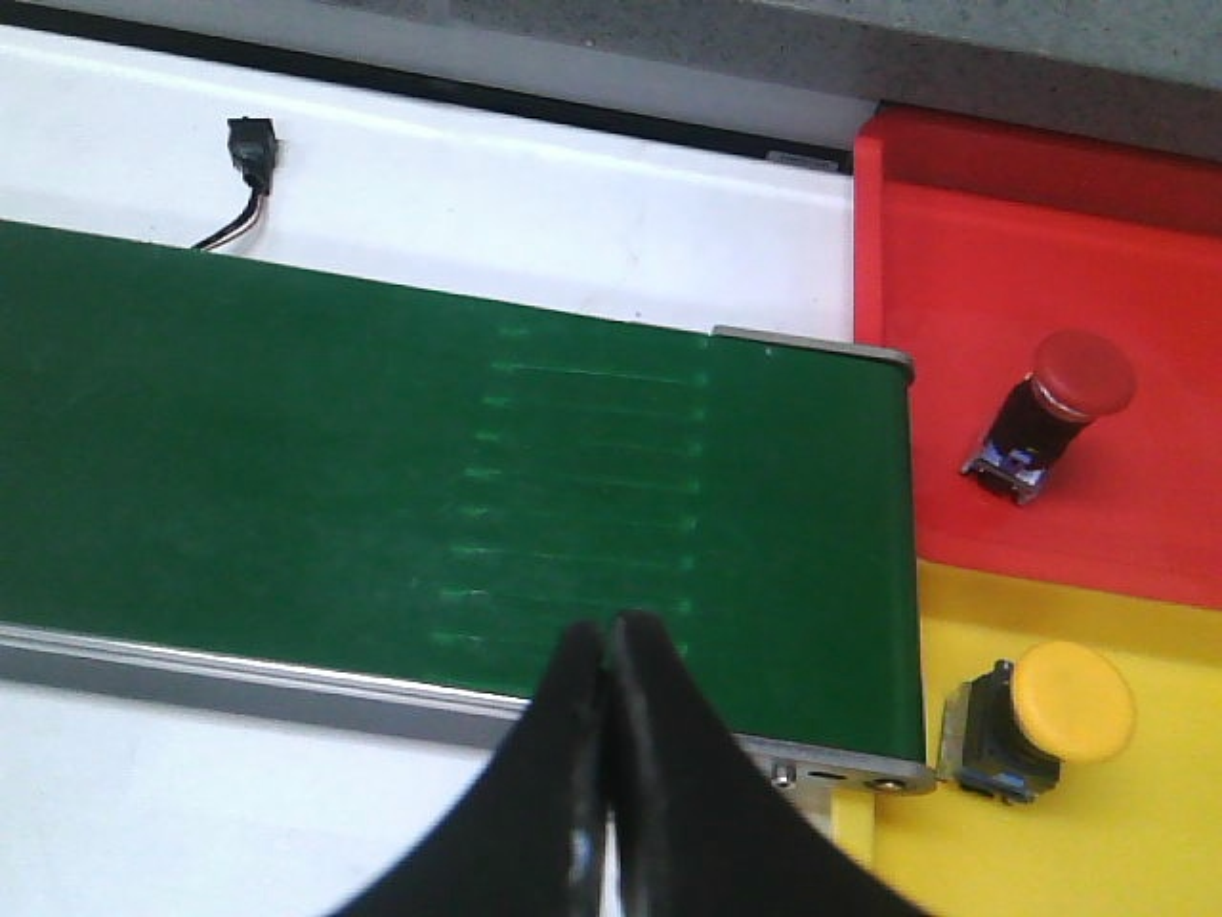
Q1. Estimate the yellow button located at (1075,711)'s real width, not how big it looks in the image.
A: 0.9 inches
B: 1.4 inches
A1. B

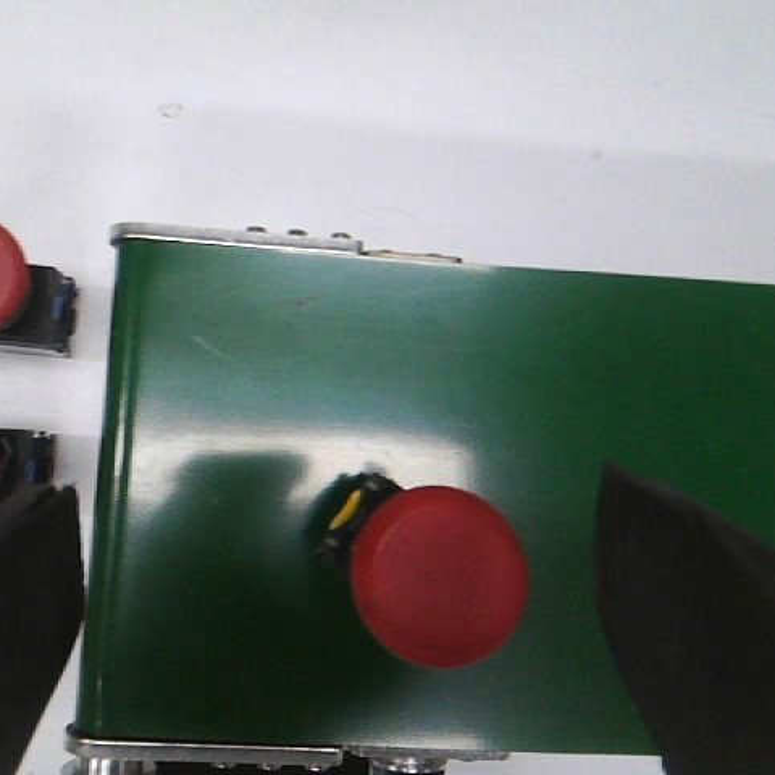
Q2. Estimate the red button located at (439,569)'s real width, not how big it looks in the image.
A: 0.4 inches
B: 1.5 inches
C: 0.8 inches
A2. B

